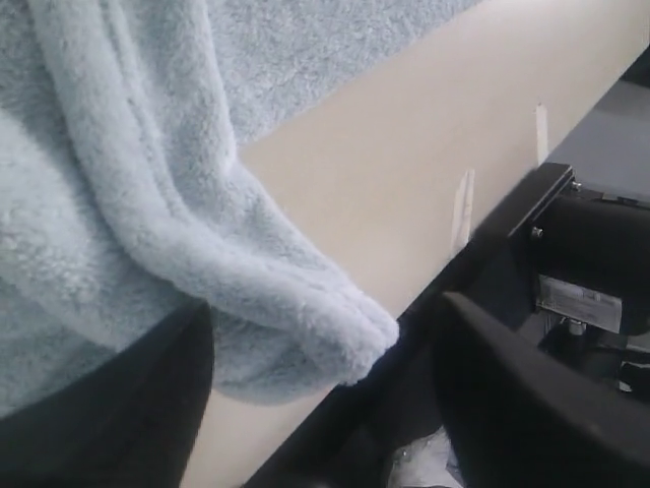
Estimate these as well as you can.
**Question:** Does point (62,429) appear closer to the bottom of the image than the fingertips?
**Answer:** yes

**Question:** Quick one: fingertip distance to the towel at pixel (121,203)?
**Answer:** 85 millimeters

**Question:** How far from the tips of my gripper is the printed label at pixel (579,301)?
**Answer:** 324 millimeters

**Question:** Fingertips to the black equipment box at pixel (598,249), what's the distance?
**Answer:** 304 millimeters

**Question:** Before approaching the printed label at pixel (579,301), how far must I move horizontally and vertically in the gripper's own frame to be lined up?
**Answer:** right: 191 millimeters, then down: 118 millimeters

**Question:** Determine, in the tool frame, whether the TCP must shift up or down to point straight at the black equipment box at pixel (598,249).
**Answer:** down

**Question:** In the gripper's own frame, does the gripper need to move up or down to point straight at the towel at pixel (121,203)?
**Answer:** up

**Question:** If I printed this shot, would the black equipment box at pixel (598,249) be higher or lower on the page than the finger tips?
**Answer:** higher

